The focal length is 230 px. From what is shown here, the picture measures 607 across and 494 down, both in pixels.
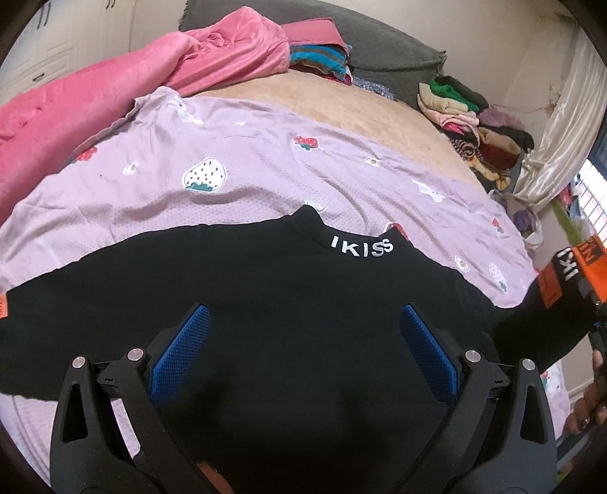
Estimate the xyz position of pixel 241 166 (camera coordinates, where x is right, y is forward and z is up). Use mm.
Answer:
(-88, 313, 107)

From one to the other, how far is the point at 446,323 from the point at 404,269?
93mm

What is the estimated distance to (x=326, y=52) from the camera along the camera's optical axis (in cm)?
108.2

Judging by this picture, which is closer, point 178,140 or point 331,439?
point 331,439

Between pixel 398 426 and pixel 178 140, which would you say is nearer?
pixel 398 426

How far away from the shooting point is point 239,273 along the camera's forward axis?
0.685 feet

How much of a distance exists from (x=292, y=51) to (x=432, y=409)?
1589mm

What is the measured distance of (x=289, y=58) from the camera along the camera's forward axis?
988 millimetres

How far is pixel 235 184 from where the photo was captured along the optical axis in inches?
10.88

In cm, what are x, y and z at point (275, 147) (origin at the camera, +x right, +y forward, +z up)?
(-4.8, 38.1, 16.4)

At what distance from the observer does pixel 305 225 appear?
0.866 ft

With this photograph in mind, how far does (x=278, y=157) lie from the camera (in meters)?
0.366

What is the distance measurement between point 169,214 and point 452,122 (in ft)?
5.481

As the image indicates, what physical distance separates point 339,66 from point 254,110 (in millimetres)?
1100

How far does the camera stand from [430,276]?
0.284 meters

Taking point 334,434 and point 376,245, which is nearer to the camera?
point 334,434

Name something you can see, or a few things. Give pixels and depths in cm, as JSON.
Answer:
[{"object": "lilac strawberry sheet", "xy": [235, 152], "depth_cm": 33.3}]

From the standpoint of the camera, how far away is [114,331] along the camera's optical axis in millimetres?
136
